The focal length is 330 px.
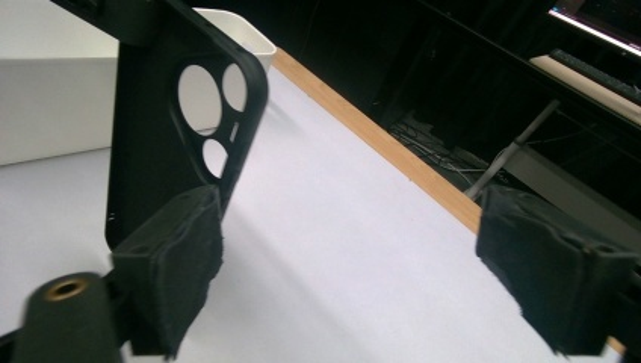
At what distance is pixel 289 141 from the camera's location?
40.2 centimetres

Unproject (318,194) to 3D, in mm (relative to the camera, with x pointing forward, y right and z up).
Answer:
(352, -1, -13)

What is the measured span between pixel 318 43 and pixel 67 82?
57.77 inches

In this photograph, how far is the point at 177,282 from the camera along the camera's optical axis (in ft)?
0.219

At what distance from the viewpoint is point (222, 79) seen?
0.422 feet

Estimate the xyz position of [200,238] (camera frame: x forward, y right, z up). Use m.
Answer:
(0.076, -0.028, -0.013)

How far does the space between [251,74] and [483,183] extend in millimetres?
1691

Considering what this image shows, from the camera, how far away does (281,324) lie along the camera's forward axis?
0.240 m

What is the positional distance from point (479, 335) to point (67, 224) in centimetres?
35.0

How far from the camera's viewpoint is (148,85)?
14.1cm

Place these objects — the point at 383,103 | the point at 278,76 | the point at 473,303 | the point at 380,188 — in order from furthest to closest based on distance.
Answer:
the point at 383,103
the point at 278,76
the point at 380,188
the point at 473,303

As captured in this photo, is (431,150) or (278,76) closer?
(278,76)

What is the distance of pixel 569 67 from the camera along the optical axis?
1.137m

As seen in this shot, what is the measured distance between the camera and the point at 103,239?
24.0 cm

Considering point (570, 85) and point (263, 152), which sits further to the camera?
point (570, 85)

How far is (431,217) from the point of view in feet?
1.286

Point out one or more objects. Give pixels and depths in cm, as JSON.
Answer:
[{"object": "case", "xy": [147, 152], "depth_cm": 15.7}, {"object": "white bin", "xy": [61, 106], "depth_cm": 24.5}]

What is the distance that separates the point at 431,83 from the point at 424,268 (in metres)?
1.907
